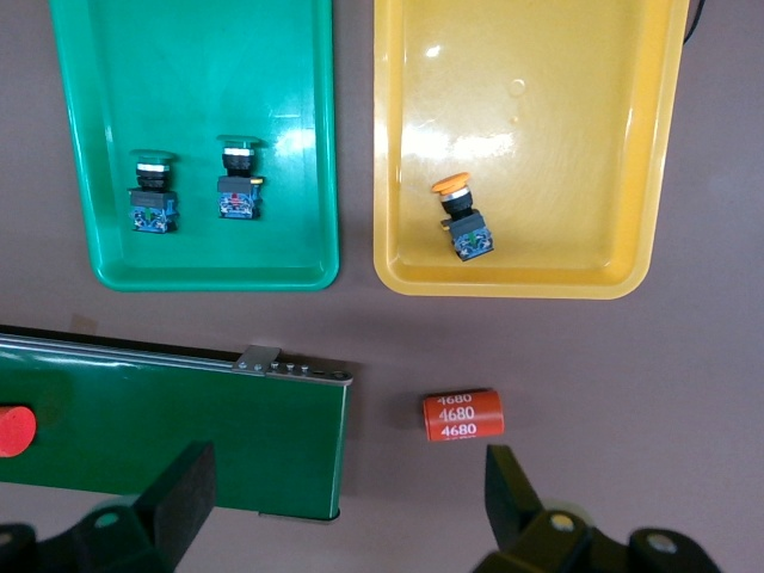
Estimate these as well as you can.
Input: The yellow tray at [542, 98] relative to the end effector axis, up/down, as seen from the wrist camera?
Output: 20.6 cm up.
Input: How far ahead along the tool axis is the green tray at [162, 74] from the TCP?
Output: 30.9 cm.
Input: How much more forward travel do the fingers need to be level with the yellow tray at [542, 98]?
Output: 29.3 cm.
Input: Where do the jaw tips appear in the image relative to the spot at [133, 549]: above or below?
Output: Above.
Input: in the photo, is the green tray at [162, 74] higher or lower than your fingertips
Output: Higher.
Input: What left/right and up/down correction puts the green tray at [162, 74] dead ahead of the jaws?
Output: 20.1 cm left, then 23.2 cm up.
